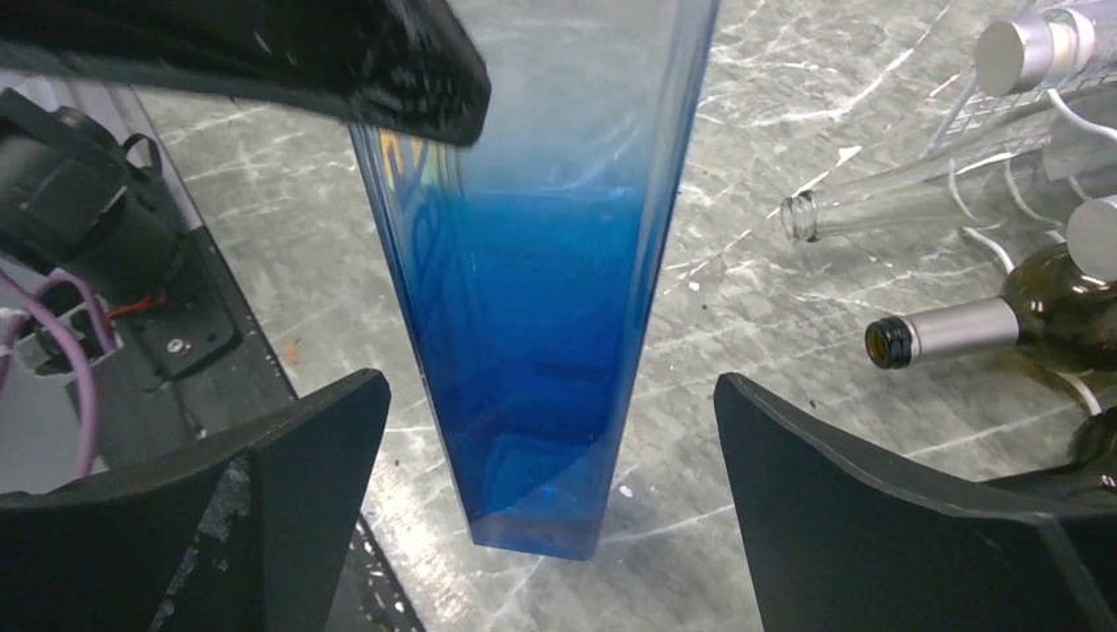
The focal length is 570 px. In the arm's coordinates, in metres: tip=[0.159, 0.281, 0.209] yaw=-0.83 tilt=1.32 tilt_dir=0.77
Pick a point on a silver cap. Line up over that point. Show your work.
Silver cap: pixel (1013, 53)
Going straight down, the gripper lands at: (548, 389)
Gap right in the picture ≈ 0.195 m
Gap up in the picture ≈ 0.163 m
Picture right, in the arm's axes = (cos(yaw), sin(yaw)) = (cos(-0.83), sin(-0.83)) = (0.675, -0.738)
Picture up, in the arm's axes = (-sin(yaw), cos(yaw)) = (0.738, 0.675)
Move = gap right × picture right + gap up × picture up = 0.195 × (0.675, -0.738) + 0.163 × (0.738, 0.675) = (0.252, -0.034) m
Goal = tip + move = (0.159, 0.281) + (0.252, -0.034) = (0.411, 0.247) m
Length of the move = √(0.252² + (-0.034)²) = 0.254 m
Lined up already (within 0.02 m)? 0.254 ≥ 0.02, so no
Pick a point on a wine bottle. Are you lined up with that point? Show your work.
Wine bottle: pixel (1049, 316)
Going straight down, the gripper lands at: (548, 389)
Gap right in the picture ≈ 0.243 m
Gap up in the picture ≈ 0.080 m
Picture right, in the arm's axes = (cos(yaw), sin(yaw)) = (cos(-0.83), sin(-0.83)) = (0.675, -0.738)
Picture up, in the arm's axes = (-sin(yaw), cos(yaw)) = (0.738, 0.675)
Move = gap right × picture right + gap up × picture up = 0.243 × (0.675, -0.738) + 0.080 × (0.738, 0.675) = (0.223, -0.125) m
Goal = tip + move = (0.159, 0.281) + (0.223, -0.125) = (0.382, 0.156) m
Length of the move = √(0.223² + (-0.125)²) = 0.256 m
Lined up (within 0.02 m)? 0.256 ≥ 0.02, so no
